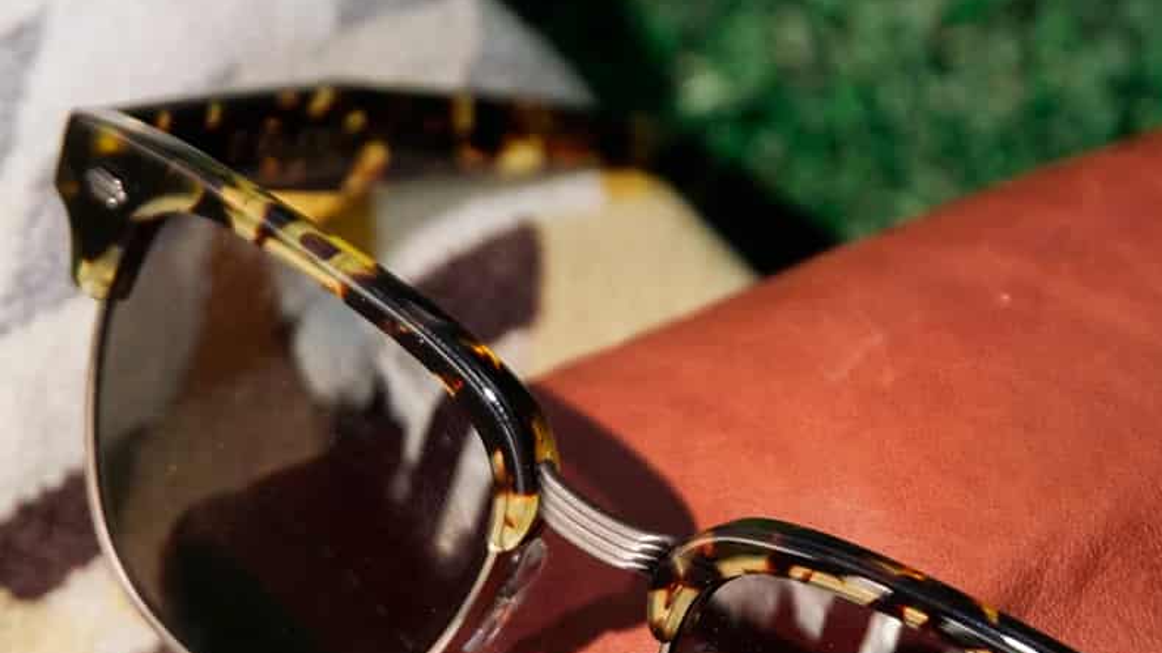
I need to know which is nearer the camera, the surface at 662,561 or the surface at 175,28.

The surface at 662,561

distance camera the sunglasses nose bridge @ 597,527

Approx. 28.9 cm

How far would I have to move to get from the surface at 662,561 to the sunglasses nose bridge @ 597,527 in a straight line?

Approx. 0.9 cm

Tell me the distance from the viewpoint to the surface at 303,552.

Approx. 30.7 cm

How far is the surface at 817,315 from where the picture was taken?

Approx. 31.2 cm

Any idea how far the surface at 175,28 is from the surface at 817,315?

Approx. 10.0 cm

